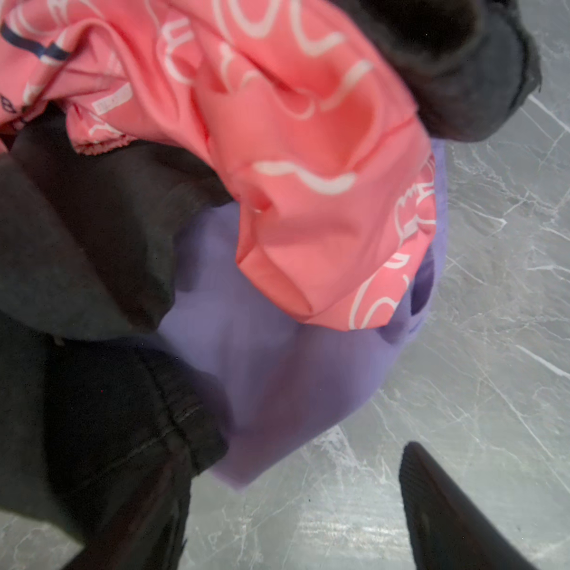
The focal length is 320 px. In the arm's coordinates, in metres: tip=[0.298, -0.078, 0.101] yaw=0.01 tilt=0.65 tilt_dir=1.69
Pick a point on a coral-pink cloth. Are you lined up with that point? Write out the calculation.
Coral-pink cloth: pixel (298, 148)
Where the gripper would land, going straight down: (304, 429)
Gap right in the image ~ 0.004 m
Gap up in the image ~ 0.069 m
Image right, in the arm's axes = (cos(yaw), sin(yaw)) = (cos(0.01), sin(0.01)) = (1.000, 0.010)
Image up, in the arm's axes = (-sin(yaw), cos(yaw)) = (-0.010, 1.000)
Move = gap right * image right + gap up * image up = 0.004 * (1.000, 0.010) + 0.069 * (-0.010, 1.000) = (0.003, 0.069) m
Target = tip + move = (0.298, -0.078) + (0.003, 0.069) = (0.301, -0.009) m
Length of the move = sqrt(0.003**2 + 0.069**2) = 0.069 m
Lined up (within 0.02 m)? 0.069 >= 0.02, so no
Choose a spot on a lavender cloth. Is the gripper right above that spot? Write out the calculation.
Lavender cloth: pixel (272, 355)
Where the gripper would land, going straight down: (304, 429)
Gap right in the image ~ -0.014 m
Gap up in the image ~ 0.028 m
Image right, in the arm's axes = (cos(yaw), sin(yaw)) = (cos(0.01), sin(0.01)) = (1.000, 0.010)
Image up, in the arm's axes = (-sin(yaw), cos(yaw)) = (-0.010, 1.000)
Move = gap right * image right + gap up * image up = -0.014 * (1.000, 0.010) + 0.028 * (-0.010, 1.000) = (-0.014, 0.028) m
Target = tip + move = (0.298, -0.078) + (-0.014, 0.028) = (0.284, -0.050) m
Length of the move = sqrt((-0.014)**2 + 0.028**2) = 0.031 m
Lined up (within 0.02 m)? 0.031 >= 0.02, so no
